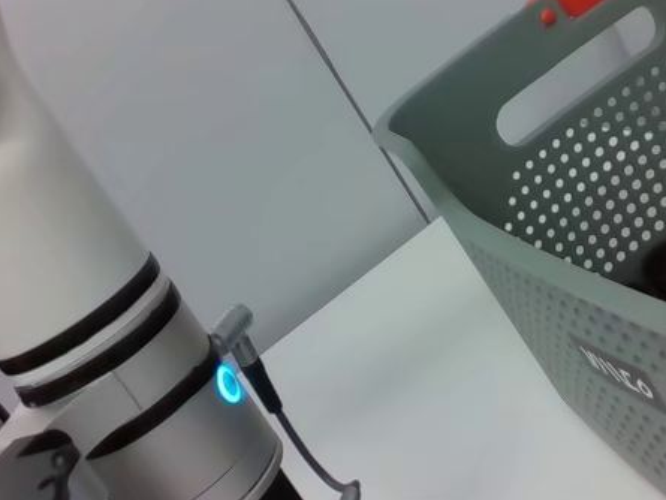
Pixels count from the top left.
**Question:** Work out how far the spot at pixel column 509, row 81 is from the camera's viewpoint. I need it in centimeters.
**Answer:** ~48.1 cm

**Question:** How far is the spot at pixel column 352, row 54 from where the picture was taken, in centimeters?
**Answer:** ~75.3 cm

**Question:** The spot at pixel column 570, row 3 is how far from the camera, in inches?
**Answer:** ~19.0 in

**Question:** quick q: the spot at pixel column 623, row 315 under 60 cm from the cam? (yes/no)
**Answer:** yes

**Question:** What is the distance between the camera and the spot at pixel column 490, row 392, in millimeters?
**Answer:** ~551 mm

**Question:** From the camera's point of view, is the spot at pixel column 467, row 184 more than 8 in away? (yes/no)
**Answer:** yes

